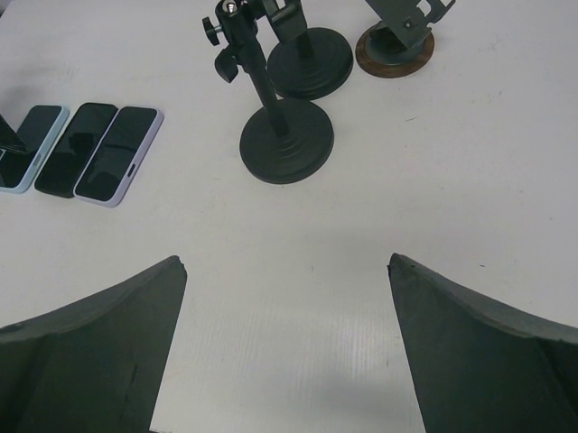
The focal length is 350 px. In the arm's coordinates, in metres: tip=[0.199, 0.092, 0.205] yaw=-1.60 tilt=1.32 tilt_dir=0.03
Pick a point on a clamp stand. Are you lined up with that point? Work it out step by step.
Clamp stand: at (287, 137)
Spot straight below the gripper: (341, 327)
Offset right in the picture ≈ -0.044 m
Offset up in the picture ≈ 0.205 m
Picture right, in the arm's axes = (cos(yaw), sin(yaw)) = (cos(-1.60), sin(-1.60)) = (-0.029, -1.000)
Picture up, in the arm's axes = (-sin(yaw), cos(yaw)) = (1.000, -0.029)
Move = offset right × picture right + offset up × picture up = -0.044 × (-0.029, -1.000) + 0.205 × (1.000, -0.029) = (0.206, 0.038) m
New position = tip + move = (0.199, 0.092) + (0.206, 0.038) = (0.405, 0.130) m
Length of the move = √(0.206² + 0.038²) = 0.209 m
Lined up (within 0.02 m)? 0.209 ≥ 0.02, so no
